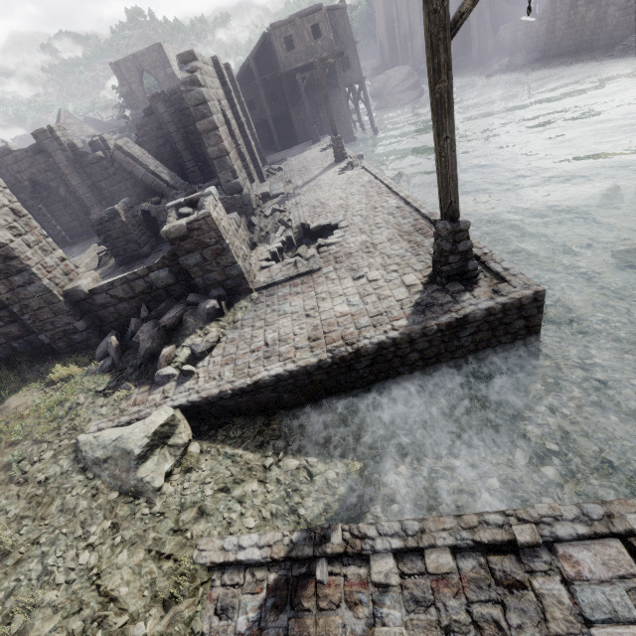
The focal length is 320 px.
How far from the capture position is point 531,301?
18.4 feet

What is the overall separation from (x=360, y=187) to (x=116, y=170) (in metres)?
15.7

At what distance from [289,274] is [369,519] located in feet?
20.3

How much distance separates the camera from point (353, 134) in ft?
105

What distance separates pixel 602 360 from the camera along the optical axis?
20.3 ft

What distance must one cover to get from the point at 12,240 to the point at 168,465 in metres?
6.85

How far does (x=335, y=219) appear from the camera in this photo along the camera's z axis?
448 inches

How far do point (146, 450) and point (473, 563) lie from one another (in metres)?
4.94

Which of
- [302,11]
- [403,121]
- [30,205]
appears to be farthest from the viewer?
[403,121]

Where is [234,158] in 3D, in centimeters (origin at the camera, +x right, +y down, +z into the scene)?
(-370, -703, 1402)

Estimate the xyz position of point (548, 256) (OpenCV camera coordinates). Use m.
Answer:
(6.64, -1.76, 9.18)

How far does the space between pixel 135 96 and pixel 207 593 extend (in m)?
44.8

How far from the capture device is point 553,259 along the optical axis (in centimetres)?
904

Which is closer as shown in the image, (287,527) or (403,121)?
(287,527)

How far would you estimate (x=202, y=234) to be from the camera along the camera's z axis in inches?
307

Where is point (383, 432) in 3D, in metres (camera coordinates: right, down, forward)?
(1.20, 2.11, 5.86)

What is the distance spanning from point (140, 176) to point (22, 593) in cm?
2071

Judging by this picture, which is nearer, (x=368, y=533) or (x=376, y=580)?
(x=376, y=580)

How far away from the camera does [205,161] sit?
24156 millimetres

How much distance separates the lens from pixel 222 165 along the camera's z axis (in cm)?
1328

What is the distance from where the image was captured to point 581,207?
11.0 m

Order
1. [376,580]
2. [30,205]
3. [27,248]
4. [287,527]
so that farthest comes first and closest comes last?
1. [30,205]
2. [27,248]
3. [287,527]
4. [376,580]

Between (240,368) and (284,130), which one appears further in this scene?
(284,130)
